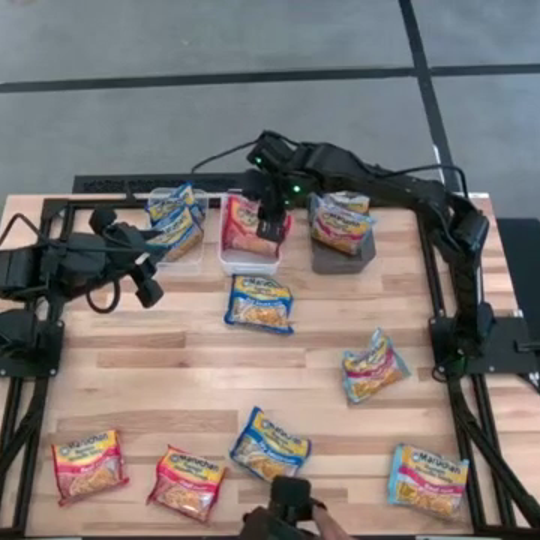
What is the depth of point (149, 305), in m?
0.785
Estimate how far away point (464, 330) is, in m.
0.906
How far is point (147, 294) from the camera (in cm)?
76.8
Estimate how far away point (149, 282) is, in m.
0.768
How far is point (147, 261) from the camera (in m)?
0.789
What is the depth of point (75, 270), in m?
0.654
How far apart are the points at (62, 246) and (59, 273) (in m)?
0.055
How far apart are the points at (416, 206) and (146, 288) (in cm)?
43.8
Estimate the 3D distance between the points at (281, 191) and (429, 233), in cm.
28.1
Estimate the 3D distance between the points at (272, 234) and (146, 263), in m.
0.262
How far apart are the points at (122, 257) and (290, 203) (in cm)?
34.5
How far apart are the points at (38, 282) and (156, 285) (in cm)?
17.8
